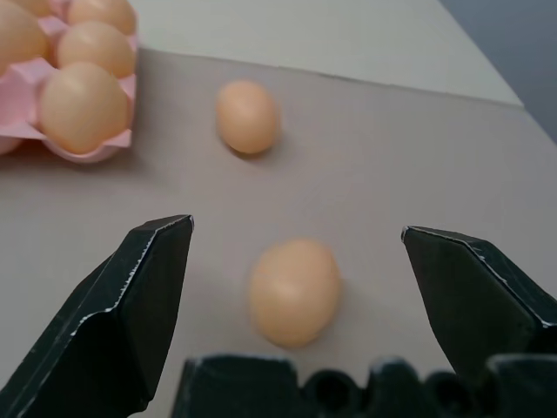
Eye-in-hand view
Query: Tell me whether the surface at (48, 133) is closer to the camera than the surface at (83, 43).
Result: Yes
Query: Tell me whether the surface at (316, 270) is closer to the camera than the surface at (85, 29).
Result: Yes
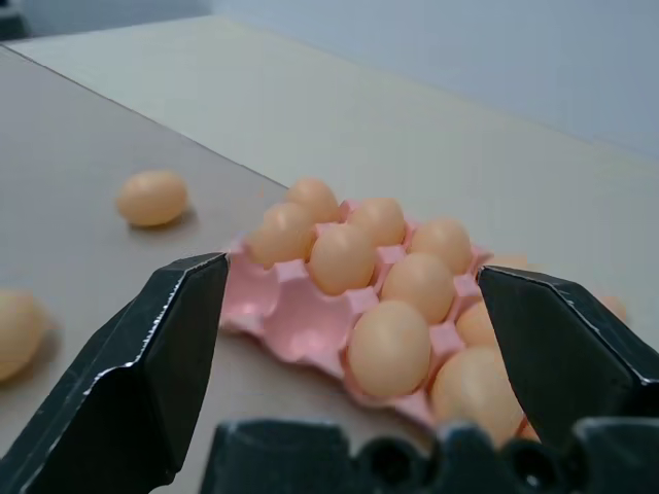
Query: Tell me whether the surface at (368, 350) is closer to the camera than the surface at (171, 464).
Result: No
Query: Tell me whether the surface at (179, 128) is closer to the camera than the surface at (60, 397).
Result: No
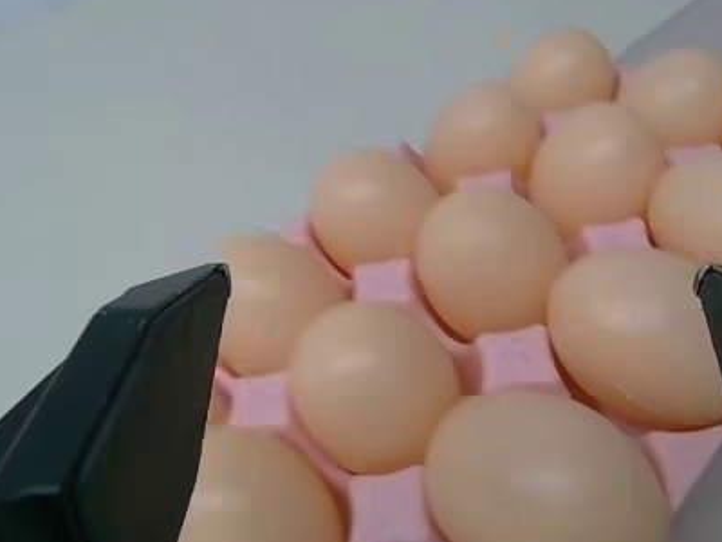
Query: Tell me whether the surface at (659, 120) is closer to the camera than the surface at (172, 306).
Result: No
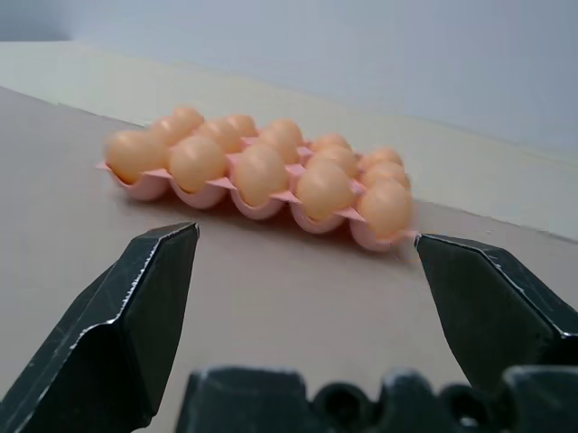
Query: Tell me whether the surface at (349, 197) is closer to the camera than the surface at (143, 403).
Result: No
